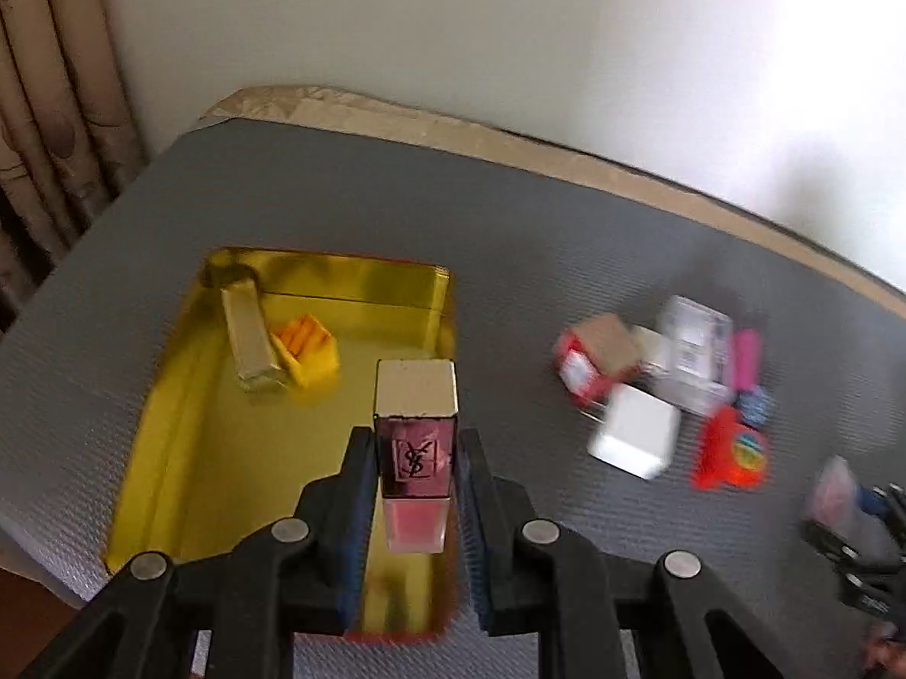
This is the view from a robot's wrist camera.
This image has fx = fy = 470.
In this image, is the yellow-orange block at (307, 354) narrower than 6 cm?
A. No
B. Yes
B. Yes
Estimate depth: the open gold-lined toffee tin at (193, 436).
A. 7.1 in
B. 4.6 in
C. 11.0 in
C. 11.0 in
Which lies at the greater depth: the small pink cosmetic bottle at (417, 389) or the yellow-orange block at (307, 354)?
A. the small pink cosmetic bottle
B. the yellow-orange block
B. the yellow-orange block
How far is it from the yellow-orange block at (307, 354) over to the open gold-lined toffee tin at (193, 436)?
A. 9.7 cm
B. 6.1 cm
A. 9.7 cm
